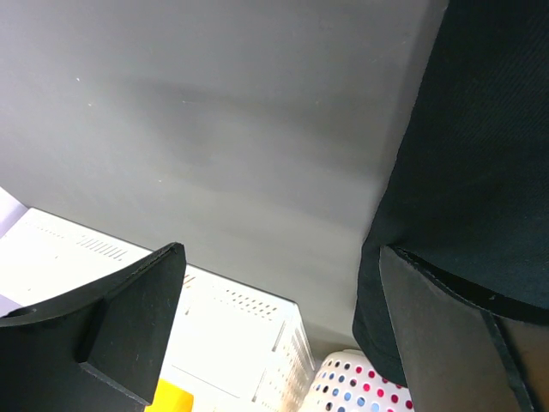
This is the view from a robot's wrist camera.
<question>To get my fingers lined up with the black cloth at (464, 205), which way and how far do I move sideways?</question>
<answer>6.1 cm right</answer>
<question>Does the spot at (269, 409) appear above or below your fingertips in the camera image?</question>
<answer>below</answer>
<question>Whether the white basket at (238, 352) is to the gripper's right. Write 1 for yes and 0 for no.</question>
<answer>0</answer>
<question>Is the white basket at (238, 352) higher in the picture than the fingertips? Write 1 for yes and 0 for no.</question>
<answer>0</answer>
